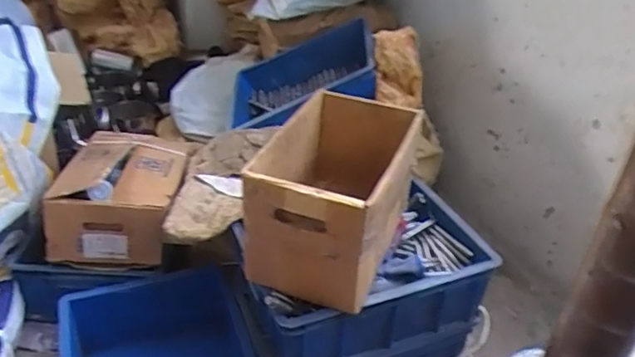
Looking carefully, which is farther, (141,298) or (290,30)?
(290,30)

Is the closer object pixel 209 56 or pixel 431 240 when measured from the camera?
pixel 431 240

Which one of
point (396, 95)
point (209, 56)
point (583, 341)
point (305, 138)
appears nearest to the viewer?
point (583, 341)

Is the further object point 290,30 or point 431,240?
point 290,30

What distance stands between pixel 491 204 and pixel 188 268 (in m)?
0.748

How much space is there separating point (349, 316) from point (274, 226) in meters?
0.180

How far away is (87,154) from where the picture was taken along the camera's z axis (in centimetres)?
118.1

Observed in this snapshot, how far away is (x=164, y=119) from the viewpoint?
167.1 cm

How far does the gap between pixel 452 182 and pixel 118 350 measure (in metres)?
0.948

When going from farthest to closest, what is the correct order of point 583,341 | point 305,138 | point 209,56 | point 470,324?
1. point 209,56
2. point 470,324
3. point 305,138
4. point 583,341

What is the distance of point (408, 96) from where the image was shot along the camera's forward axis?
129.6 centimetres

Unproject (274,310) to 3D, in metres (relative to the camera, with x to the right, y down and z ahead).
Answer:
(-0.063, 0.193, 0.821)

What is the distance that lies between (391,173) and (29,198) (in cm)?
76.1

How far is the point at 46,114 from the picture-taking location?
44.99 inches

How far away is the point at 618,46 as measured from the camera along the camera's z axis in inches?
42.13

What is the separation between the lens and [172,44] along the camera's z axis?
1.871 metres

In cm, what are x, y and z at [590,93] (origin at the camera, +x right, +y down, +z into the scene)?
(54.4, -17.0, 111.6)

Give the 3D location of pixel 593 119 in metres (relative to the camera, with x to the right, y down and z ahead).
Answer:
(0.542, -0.115, 1.099)

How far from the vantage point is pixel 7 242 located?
3.517 feet

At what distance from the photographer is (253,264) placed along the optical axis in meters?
0.873

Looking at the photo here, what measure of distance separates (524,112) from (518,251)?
1.098 feet

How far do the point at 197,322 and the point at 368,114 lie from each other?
1.644 feet

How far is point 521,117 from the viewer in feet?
4.164
